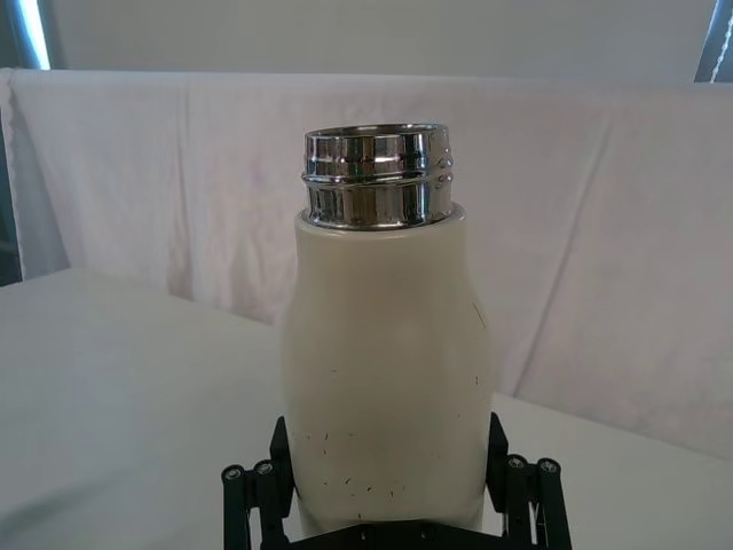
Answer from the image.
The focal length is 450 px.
1. Pick the farther one: the point at (674, 242) or the point at (529, 386). Return JSON.
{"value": "point at (529, 386)"}
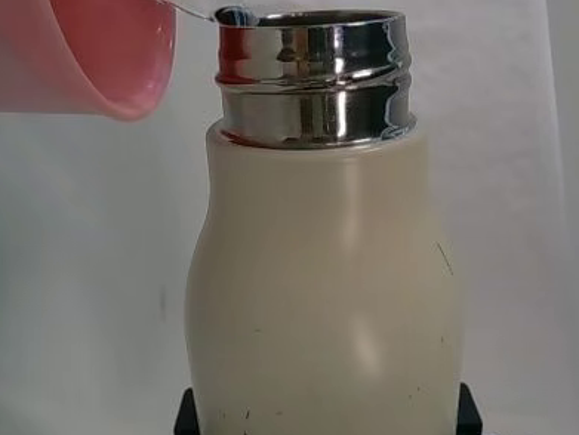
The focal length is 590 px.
2. Pick the farther one: the point at (171, 139) or the point at (513, 58). Return JSON.
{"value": "point at (513, 58)"}
